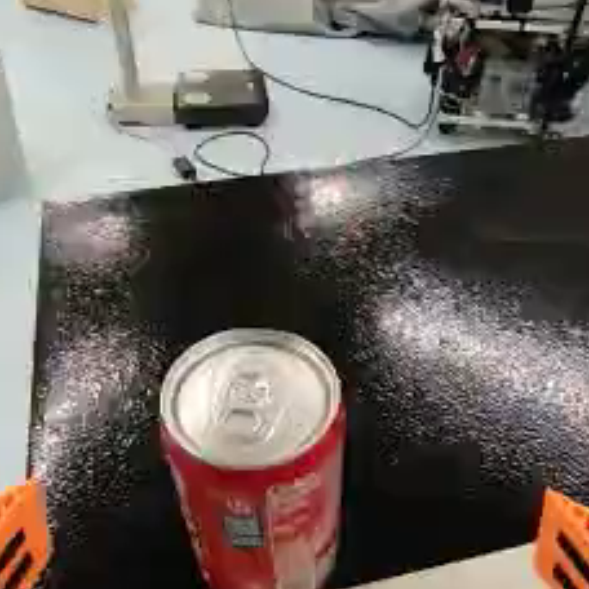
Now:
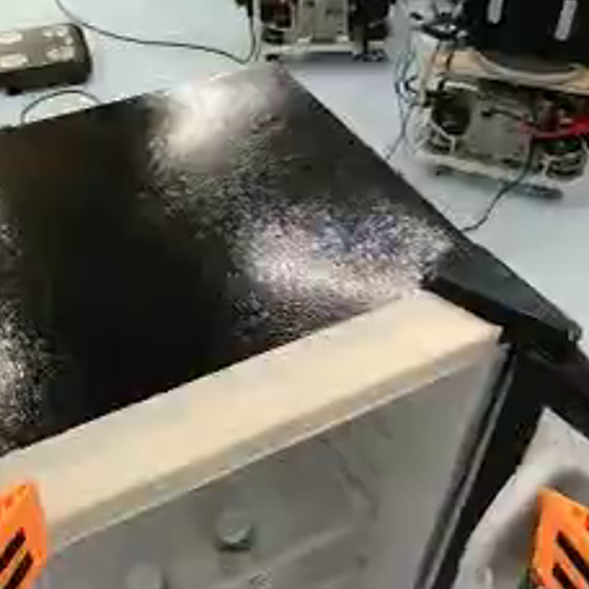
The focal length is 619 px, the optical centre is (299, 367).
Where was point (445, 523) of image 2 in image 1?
out of view
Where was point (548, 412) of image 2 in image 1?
out of view
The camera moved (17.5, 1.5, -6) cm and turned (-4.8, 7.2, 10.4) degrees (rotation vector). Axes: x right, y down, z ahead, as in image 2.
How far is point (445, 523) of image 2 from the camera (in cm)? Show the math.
In image 1: out of view, so can't triangulate
Estimated depth ≈ 58.1 cm
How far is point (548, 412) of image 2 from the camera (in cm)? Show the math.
In image 1: out of view, so can't triangulate
Estimated depth ≈ 37.6 cm
